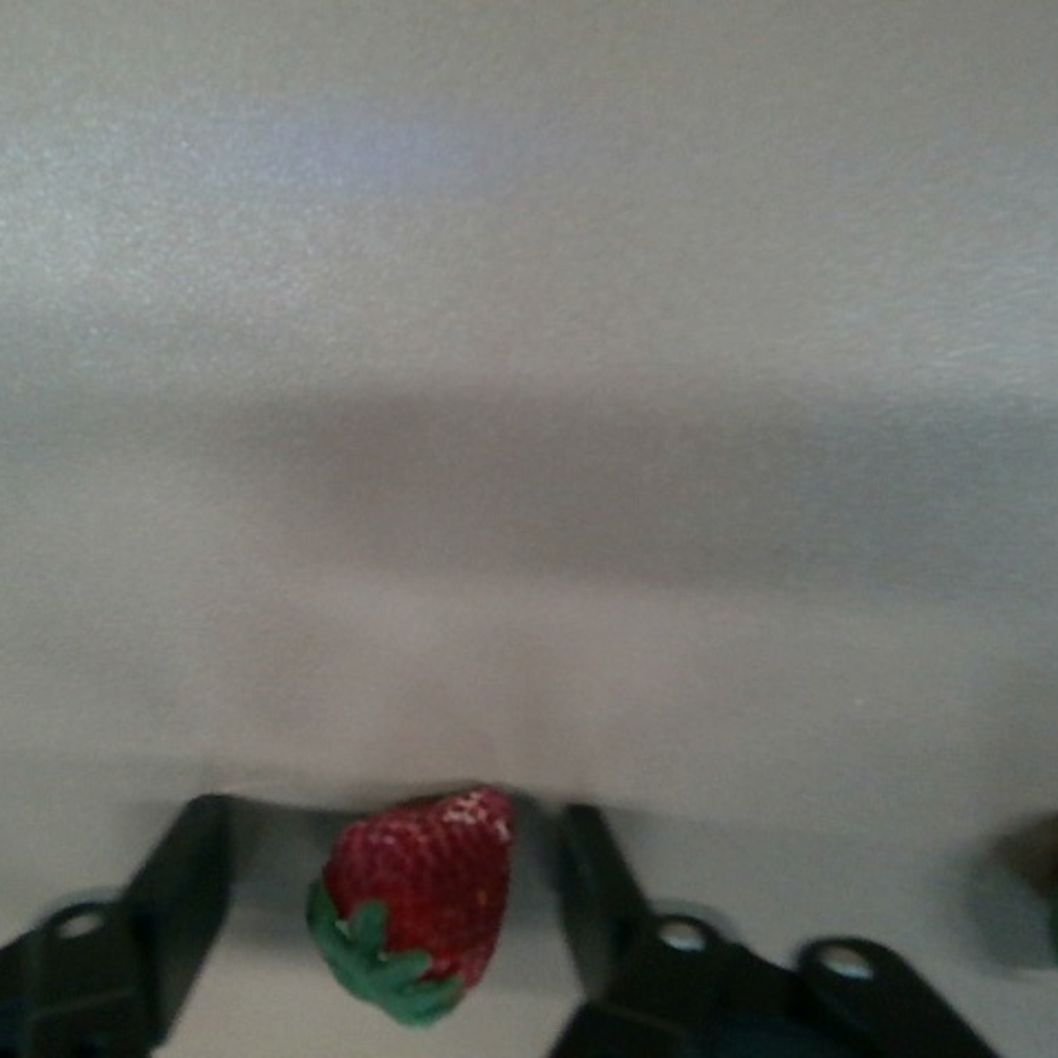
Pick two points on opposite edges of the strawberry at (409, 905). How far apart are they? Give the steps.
Physical size ≈ 3.1 cm
Edge pixels: (309, 905), (505, 905)
Size in the image = 505 - 309 = 196 px
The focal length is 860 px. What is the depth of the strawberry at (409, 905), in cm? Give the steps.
Distance = focal length · physical size / size in the image = 860 · 3.1 / 196 = 13.6 cm
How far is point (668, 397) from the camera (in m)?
0.132
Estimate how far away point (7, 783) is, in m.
0.151
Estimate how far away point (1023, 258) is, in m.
0.125
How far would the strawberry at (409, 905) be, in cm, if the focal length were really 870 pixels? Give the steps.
Distance = focal length · physical size / size in the image = 870 · 3.1 / 196 = 13.8 cm
